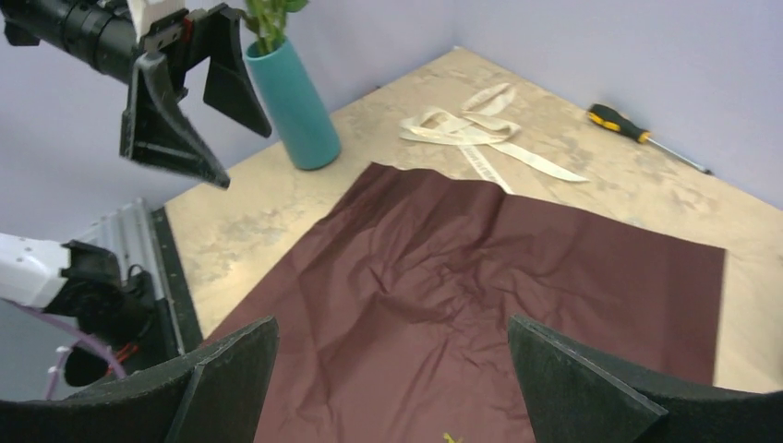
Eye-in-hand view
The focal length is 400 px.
hand lateral shift for the maroon wrapping paper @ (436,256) (centimetres; count right as positive): 5.7
end effector to the maroon wrapping paper axial (centimetres): 29.4
